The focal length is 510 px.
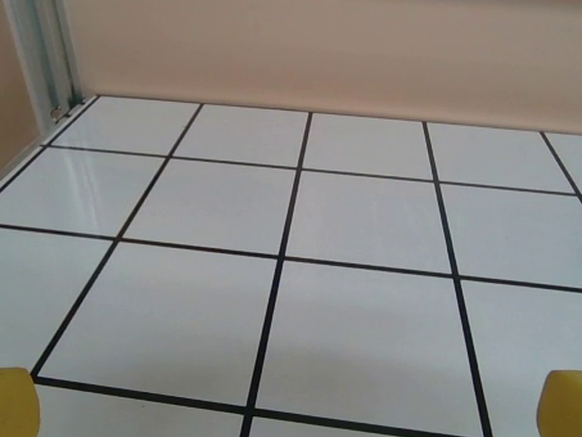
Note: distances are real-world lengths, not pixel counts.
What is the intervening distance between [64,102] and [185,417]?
38.7 centimetres

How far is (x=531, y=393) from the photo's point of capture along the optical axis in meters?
0.229

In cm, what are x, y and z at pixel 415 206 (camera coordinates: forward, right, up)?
(34.3, 8.4, 0.8)

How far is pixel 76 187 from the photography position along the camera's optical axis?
0.347 m

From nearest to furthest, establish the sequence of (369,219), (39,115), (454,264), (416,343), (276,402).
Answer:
1. (276,402)
2. (416,343)
3. (454,264)
4. (369,219)
5. (39,115)

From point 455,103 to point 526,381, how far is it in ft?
0.998

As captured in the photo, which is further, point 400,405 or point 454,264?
point 454,264

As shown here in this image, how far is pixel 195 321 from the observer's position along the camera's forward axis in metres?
0.254

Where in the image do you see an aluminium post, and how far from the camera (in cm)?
[32,14], 44.3 cm

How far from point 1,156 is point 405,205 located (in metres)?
0.343

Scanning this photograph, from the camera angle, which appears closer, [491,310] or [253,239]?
[491,310]

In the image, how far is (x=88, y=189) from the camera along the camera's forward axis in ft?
1.132

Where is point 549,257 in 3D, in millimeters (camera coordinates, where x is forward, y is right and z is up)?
(305, 154, -23)

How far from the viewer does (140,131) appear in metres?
0.415

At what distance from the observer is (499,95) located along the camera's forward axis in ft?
1.523

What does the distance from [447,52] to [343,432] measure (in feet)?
1.162

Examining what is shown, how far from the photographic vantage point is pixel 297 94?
0.486m

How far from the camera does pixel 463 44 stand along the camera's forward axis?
0.443 metres
